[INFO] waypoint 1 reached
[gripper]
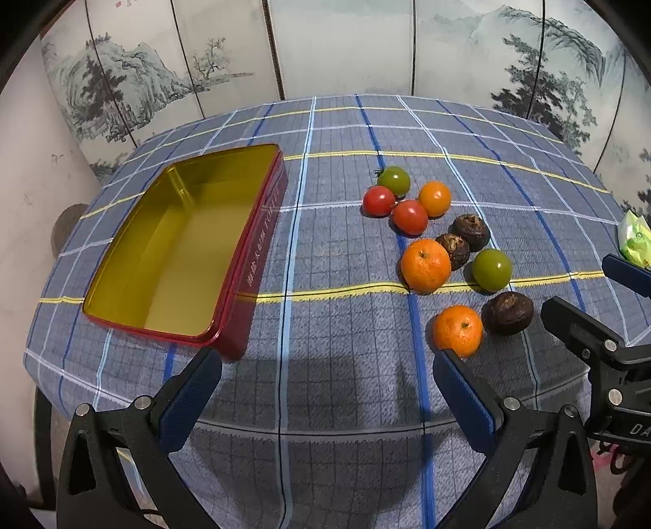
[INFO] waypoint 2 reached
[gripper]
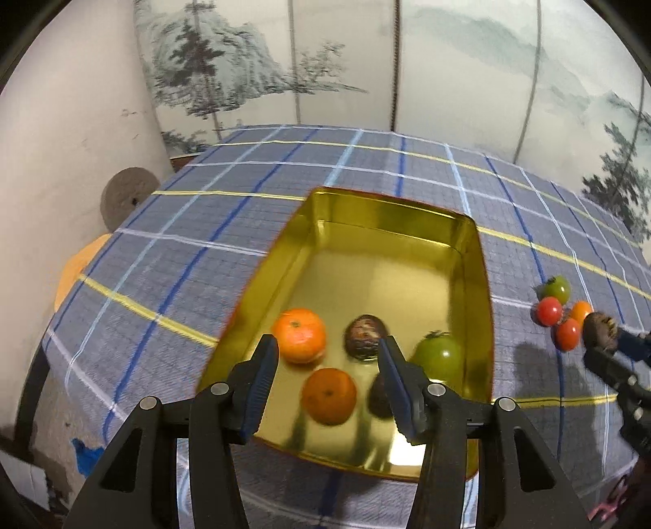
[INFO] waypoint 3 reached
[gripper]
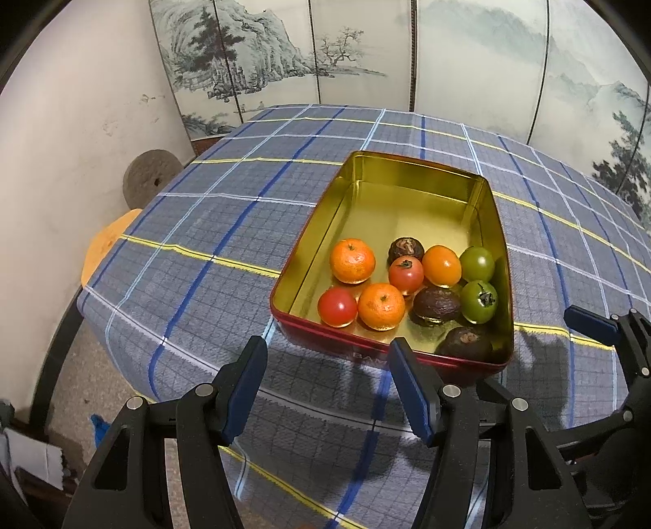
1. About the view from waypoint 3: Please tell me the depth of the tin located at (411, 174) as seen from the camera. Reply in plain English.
Depth: 288 millimetres.
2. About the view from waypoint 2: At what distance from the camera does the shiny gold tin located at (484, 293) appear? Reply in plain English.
Looks like 167 millimetres.
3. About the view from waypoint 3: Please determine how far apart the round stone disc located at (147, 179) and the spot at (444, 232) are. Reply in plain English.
That's roughly 1611 millimetres.
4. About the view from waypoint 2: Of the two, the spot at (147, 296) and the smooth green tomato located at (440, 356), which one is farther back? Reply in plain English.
That's the spot at (147, 296).
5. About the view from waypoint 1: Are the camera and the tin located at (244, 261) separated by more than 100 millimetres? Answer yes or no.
Yes
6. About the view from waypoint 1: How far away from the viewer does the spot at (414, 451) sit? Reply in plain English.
The spot at (414, 451) sits about 125 millimetres away.
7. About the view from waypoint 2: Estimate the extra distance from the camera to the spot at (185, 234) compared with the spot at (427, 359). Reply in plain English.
142 millimetres, approximately.
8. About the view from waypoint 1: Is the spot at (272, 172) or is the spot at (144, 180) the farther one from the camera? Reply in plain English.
The spot at (144, 180) is deeper.
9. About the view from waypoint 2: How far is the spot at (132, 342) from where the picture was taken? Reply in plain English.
That's 193 millimetres.
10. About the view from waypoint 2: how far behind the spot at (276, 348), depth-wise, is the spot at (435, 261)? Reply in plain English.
I'd say 136 millimetres.
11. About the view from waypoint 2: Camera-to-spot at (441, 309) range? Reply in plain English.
Depth: 211 millimetres.
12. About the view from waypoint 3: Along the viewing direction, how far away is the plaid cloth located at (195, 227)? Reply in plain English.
299 millimetres, roughly.
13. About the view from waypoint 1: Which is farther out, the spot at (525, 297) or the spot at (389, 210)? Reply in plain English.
The more distant is the spot at (389, 210).
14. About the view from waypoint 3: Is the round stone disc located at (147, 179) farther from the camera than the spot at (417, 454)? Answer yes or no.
Yes
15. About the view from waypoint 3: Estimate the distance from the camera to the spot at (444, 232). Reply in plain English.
259 millimetres or so.
